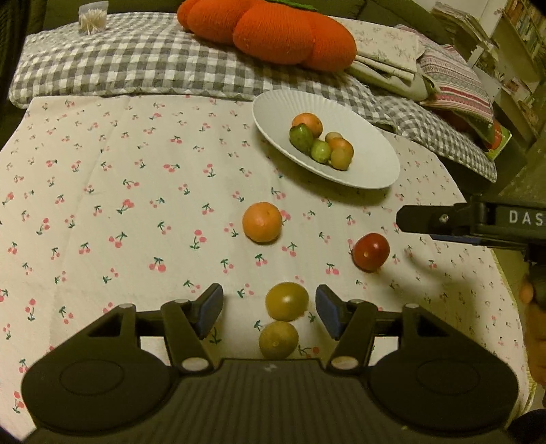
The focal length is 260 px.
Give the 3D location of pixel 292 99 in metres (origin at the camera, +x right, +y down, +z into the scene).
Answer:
(0.035, -0.198, 0.354)

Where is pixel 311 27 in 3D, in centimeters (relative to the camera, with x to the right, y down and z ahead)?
(6.9, -33.4, 32.1)

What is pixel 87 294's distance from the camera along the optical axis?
15.2cm

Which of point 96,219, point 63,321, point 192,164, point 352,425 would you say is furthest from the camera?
point 192,164

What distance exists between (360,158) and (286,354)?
28.1 cm

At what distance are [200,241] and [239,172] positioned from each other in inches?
3.57

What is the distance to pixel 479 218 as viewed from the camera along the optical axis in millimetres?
88

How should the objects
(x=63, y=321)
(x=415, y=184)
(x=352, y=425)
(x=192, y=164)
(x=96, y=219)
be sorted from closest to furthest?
(x=352, y=425)
(x=63, y=321)
(x=96, y=219)
(x=192, y=164)
(x=415, y=184)

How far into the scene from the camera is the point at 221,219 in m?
0.227

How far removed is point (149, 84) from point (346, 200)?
321mm

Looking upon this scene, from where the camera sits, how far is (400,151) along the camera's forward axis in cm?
42.4

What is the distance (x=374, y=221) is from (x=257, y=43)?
0.306 metres

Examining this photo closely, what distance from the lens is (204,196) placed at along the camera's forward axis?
0.237 metres

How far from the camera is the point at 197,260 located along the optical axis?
0.651ft

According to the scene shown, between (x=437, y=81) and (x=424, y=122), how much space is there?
0.621 ft

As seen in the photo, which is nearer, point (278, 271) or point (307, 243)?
point (278, 271)

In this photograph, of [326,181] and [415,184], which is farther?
[415,184]

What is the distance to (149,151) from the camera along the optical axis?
252mm

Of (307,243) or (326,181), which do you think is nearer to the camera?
(307,243)

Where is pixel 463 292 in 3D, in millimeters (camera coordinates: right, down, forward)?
(262, 85, 263)

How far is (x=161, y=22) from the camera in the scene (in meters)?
0.439

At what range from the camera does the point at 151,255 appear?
189 millimetres

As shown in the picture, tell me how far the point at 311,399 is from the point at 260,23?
42.2cm
